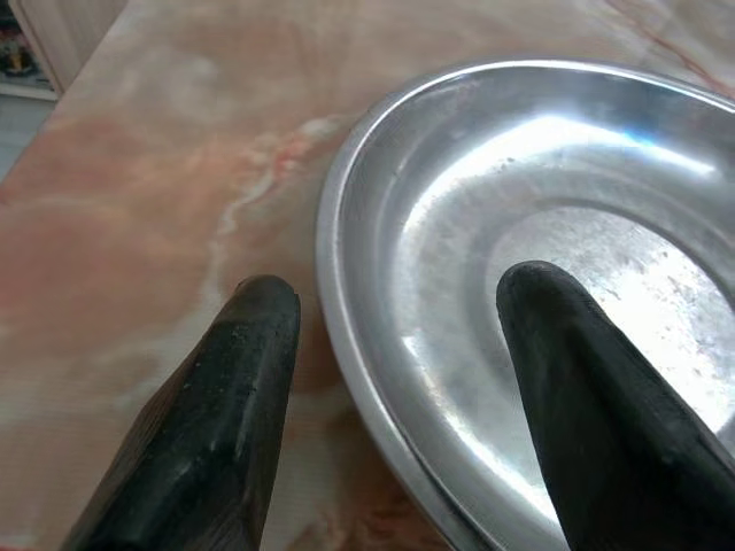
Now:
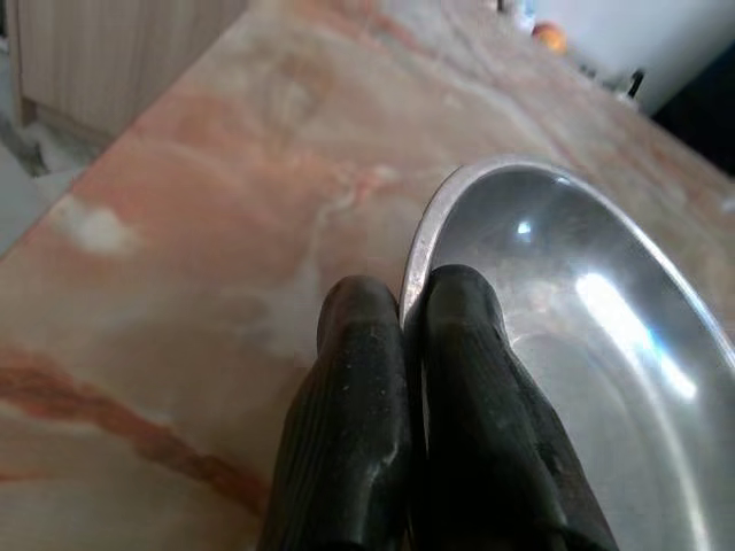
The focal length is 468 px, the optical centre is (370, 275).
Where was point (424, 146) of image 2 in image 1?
[376, 69]
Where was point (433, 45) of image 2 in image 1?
out of view
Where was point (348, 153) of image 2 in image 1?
[267, 120]
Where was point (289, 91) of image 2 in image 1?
[191, 70]
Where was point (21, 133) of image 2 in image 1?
hidden
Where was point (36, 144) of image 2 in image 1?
hidden
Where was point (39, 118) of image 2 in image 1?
hidden
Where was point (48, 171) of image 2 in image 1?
hidden
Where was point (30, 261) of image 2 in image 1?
out of view
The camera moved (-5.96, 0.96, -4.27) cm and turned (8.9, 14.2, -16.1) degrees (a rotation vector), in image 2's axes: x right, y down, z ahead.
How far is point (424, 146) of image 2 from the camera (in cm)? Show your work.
Same point in image 1: (376, 69)
Lens distortion: small
Corrected for the turn = (376, 69) rotated by (-8.9, -14.2, 16.1) degrees = (308, 142)
Parallax in x = 308 - 424 = -116 px
Pixels from centre = 308 - 370 = -62 px
Depth = (focal length · move right - pixels from centre · move ahead) / parallax = (468 · (-5.96) - (-62) · (-4.27)) / (-116) = (-2789.28 - 264.74) / (-116) = -3054.02 / (-116) = 26.3 cm
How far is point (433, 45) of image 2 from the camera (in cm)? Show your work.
Same point in image 1: out of view, so can't triangulate
Depth by eye ≈ 39.7 cm
